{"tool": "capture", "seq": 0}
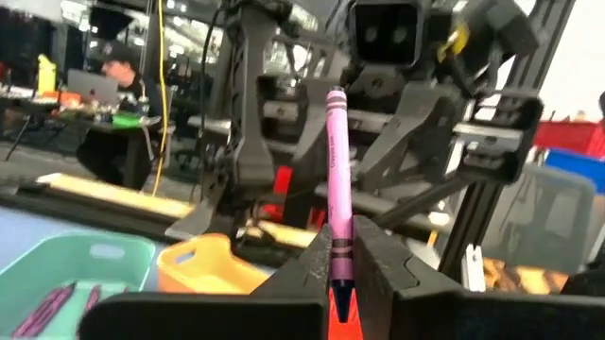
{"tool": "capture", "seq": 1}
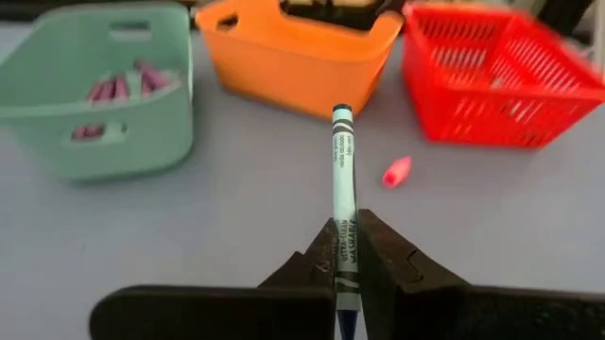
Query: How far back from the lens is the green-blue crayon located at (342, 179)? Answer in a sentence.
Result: It's 11.2 centimetres away.
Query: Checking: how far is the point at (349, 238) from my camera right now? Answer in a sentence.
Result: The depth is 8.8 centimetres.
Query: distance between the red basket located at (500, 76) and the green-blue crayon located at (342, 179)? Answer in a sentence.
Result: That's roughly 27.0 centimetres.
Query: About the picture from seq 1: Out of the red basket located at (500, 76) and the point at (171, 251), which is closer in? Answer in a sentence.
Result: I'd say the point at (171, 251).
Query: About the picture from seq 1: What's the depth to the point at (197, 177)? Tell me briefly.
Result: Around 20.0 centimetres.
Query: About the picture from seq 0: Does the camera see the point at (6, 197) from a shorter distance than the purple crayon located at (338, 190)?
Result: No
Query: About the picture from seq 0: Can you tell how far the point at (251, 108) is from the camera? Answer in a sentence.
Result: That's 45.4 centimetres.
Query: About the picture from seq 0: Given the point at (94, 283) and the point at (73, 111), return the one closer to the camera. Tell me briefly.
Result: Closer: the point at (94, 283)
